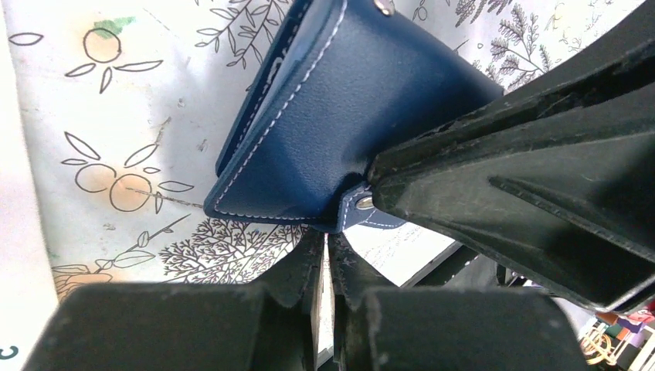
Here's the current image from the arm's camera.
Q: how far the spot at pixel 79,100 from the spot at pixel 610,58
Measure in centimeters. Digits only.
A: 14.3
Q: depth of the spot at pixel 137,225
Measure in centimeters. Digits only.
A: 10.7
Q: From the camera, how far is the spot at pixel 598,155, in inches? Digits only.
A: 3.1
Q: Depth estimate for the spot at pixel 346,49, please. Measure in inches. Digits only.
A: 3.1
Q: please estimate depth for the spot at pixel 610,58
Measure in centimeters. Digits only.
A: 9.0
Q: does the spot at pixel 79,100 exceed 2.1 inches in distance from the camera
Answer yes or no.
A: yes
